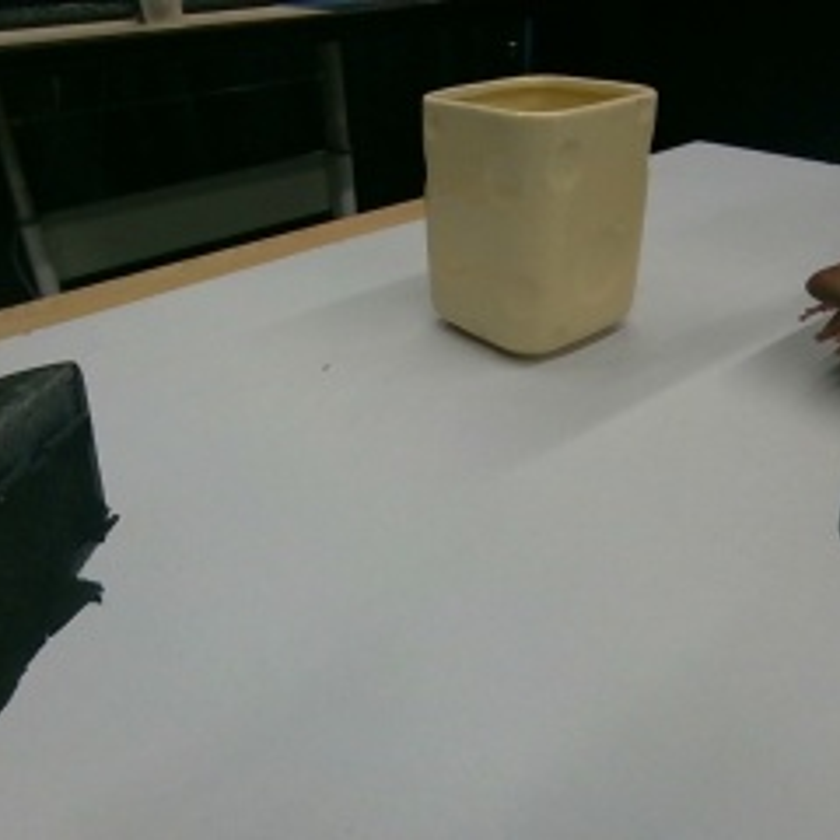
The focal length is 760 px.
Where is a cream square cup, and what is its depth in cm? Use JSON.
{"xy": [537, 138], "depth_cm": 29.3}
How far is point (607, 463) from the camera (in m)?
0.28
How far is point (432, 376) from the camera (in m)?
0.34
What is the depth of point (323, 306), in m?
0.42
